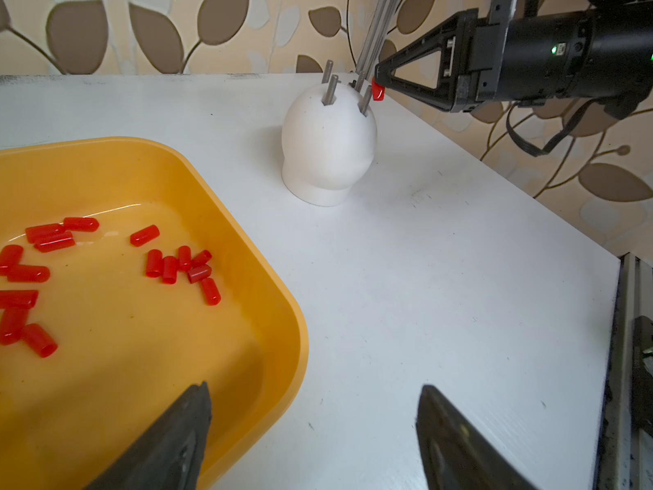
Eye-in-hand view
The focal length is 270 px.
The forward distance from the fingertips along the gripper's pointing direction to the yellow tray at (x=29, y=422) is 3 centimetres.
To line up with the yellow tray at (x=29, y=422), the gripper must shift left.
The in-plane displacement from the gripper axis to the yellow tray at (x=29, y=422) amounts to 16 centimetres left and 7 centimetres down.
